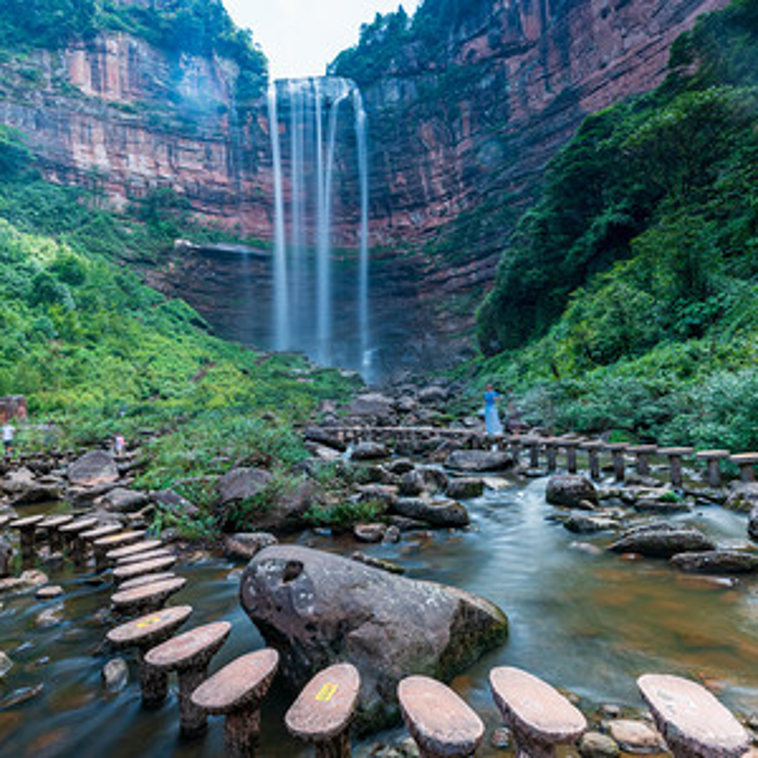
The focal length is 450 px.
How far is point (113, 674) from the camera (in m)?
3.232
